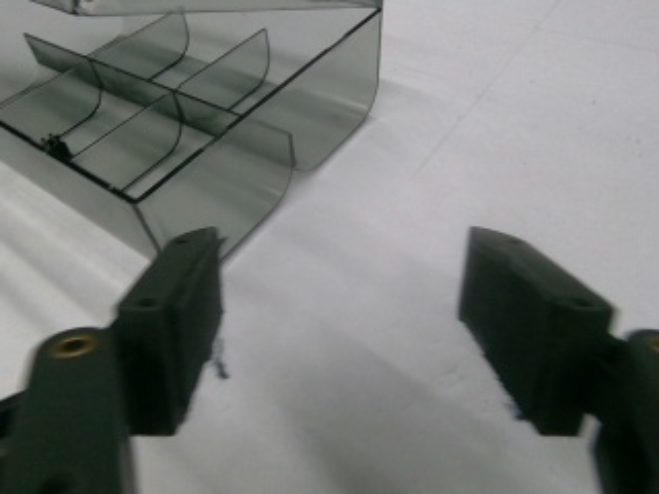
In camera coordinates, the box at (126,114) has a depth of 21.0cm.
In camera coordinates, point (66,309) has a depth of 14.3cm.
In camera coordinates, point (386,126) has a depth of 19.3cm.
